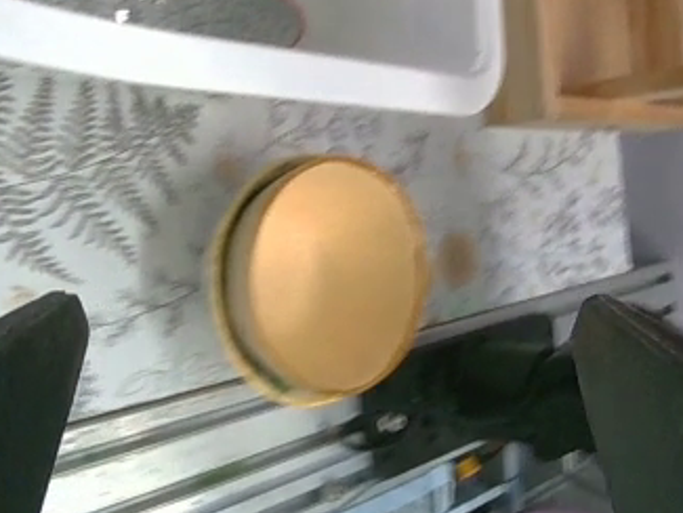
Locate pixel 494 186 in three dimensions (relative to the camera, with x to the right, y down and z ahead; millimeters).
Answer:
(112, -52, 593)

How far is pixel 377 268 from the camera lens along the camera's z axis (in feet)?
1.37

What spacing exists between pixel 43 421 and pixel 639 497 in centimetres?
9.4

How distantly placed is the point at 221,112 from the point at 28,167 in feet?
0.36

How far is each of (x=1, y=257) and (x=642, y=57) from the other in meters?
0.58

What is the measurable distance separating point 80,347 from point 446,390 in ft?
1.30

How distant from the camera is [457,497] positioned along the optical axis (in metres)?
0.56

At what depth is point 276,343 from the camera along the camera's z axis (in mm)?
363

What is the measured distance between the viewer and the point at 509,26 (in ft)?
1.85

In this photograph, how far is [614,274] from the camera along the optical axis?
27.82 inches

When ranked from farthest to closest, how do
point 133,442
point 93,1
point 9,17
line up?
point 133,442 → point 93,1 → point 9,17

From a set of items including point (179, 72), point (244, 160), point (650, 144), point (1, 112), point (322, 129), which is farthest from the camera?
point (650, 144)

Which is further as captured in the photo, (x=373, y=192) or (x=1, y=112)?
(x=373, y=192)

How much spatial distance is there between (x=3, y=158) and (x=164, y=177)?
80mm

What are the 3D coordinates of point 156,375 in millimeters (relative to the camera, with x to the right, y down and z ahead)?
(-90, 58, 404)

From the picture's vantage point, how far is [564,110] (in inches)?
22.30

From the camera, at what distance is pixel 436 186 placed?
21.61 inches

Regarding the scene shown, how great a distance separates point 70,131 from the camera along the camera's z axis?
0.38 metres

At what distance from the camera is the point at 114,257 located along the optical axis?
15.32 inches

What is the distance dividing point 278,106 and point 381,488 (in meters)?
0.24

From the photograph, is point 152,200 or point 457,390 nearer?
point 152,200

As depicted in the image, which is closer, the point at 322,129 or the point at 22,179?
the point at 22,179

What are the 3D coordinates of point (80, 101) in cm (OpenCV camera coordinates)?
(-12.1, -7.2, 37.8)
